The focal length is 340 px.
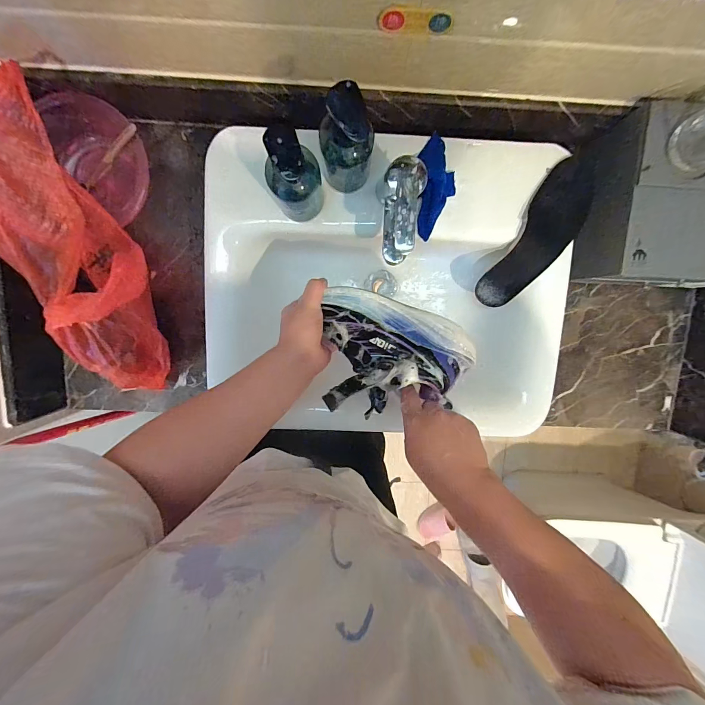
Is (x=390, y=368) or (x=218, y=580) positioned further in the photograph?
(x=390, y=368)

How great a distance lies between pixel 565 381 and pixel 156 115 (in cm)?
85.9

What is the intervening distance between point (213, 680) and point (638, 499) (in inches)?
64.26

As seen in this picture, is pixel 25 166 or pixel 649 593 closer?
pixel 25 166

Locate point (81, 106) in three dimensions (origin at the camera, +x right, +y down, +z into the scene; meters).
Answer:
(-0.399, -0.363, 0.496)

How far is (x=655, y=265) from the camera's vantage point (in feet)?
1.57

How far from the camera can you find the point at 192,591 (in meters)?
0.17

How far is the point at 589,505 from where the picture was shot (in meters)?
1.41

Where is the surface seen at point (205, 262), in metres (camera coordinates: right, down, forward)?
(-0.216, -0.133, 0.496)

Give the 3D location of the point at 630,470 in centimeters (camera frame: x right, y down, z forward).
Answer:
(122.1, 51.7, 147.9)

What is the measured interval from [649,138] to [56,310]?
78.4 cm

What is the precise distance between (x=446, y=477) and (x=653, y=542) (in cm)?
114.7

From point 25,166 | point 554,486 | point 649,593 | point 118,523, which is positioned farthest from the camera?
point 554,486

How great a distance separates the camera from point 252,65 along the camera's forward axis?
43.7cm

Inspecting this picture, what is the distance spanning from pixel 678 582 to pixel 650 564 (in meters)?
0.07

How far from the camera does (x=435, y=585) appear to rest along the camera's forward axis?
0.23m

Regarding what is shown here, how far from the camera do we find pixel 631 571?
3.578 feet

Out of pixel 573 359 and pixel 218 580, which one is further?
pixel 573 359

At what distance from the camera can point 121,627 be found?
144 millimetres

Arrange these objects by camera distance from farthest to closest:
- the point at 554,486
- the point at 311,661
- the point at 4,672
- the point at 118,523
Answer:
1. the point at 554,486
2. the point at 118,523
3. the point at 311,661
4. the point at 4,672

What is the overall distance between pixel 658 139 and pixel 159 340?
75.1 centimetres

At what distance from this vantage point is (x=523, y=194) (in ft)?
1.58

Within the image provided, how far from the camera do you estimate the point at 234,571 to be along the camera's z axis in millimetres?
184
